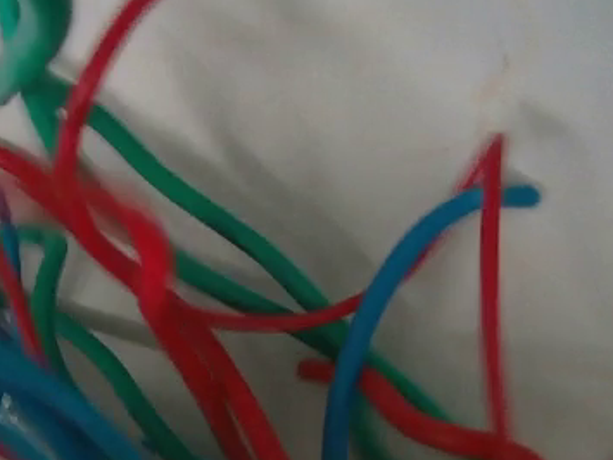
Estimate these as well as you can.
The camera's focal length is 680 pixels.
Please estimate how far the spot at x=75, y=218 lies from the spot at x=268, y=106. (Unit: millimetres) approx. 32 mm
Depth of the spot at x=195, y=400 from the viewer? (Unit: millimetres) approx. 96 mm
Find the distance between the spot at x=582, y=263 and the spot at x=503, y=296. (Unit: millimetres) approx. 11 mm
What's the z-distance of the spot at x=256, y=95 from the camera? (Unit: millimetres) approx. 98 mm
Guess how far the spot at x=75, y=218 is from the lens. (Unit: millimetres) approx. 95 mm
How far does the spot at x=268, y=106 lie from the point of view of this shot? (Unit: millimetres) approx. 98 mm
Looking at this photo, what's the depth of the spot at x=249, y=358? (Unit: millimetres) approx. 98 mm
